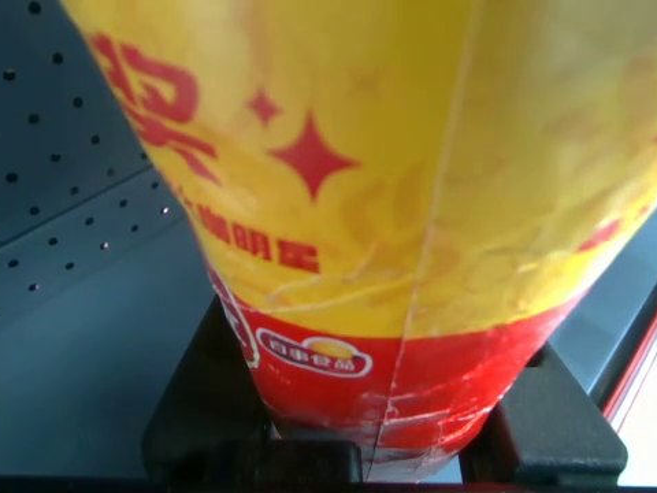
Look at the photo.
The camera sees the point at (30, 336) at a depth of 25 centimeters.
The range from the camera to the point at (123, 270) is 29 centimeters.
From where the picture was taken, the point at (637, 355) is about 27 centimeters away.
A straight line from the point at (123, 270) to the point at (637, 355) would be 32 centimeters long.
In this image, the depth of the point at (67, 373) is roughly 24 centimeters.
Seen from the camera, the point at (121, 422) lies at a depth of 23 centimeters.
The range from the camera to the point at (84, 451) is 22 centimeters.
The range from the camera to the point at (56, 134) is 23 centimeters.
